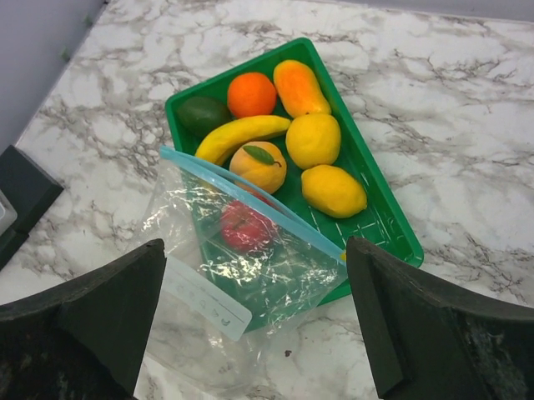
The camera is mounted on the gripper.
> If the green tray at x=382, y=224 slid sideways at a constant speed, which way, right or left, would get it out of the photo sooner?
Right.
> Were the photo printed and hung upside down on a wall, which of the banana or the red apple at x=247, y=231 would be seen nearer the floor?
The banana.
